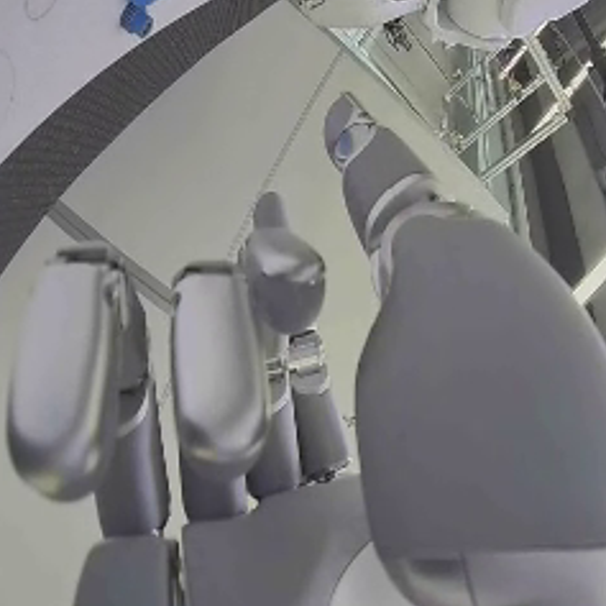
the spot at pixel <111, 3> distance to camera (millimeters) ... 200
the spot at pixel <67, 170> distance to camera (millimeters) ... 304
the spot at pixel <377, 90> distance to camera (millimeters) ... 1231
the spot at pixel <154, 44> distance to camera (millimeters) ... 318
